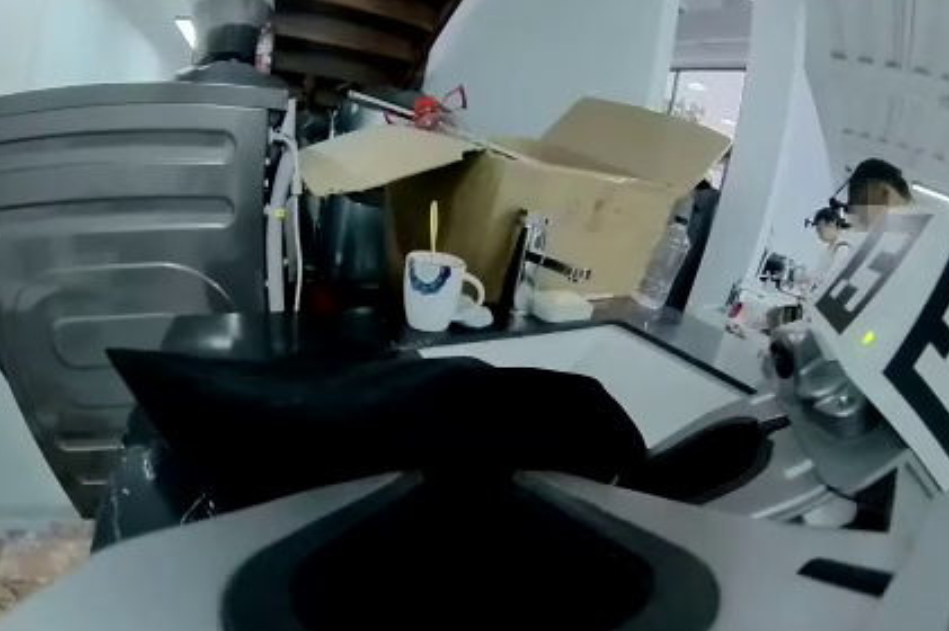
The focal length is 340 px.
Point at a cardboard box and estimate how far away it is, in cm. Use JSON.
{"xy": [589, 190], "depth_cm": 59.4}
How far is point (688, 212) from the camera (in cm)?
148.1
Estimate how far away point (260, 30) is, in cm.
100.0
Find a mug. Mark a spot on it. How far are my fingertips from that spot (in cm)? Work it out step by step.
Where the fingertips would meet: at (508, 462), depth ≈ 11.0 cm
Mug: at (433, 278), depth ≈ 41.3 cm
Ahead = object depth - fingertip depth = 41.3 - 11.0 = 30.3 cm
Right of the fingertips ≈ -7.0 cm
Down from the fingertips ≈ -8.7 cm
Distance = sqrt(ahead^2 + right^2 + down^2) = sqrt(30.3^2 + (-7.0)^2 + (-8.7)^2) = 32.3 cm
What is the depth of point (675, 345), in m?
0.578
